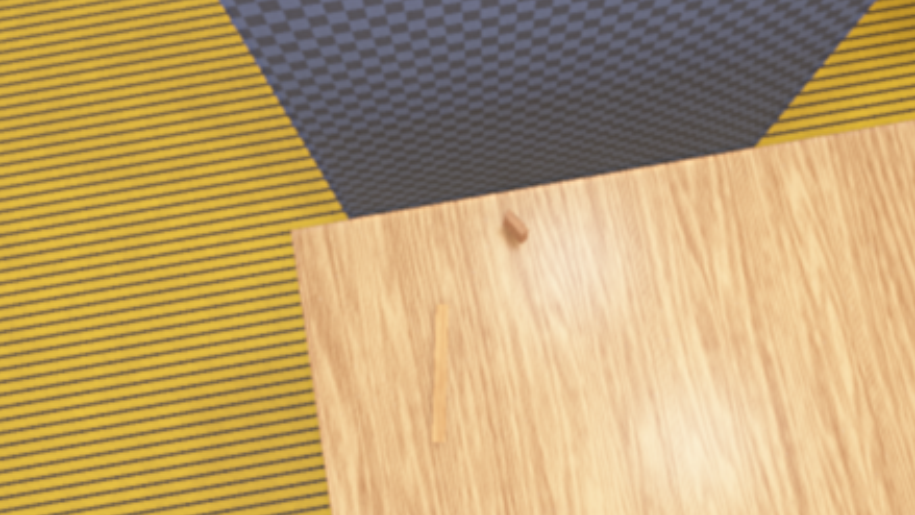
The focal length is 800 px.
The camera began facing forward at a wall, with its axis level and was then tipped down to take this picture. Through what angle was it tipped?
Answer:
75°
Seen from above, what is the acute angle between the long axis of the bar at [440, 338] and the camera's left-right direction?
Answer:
89°
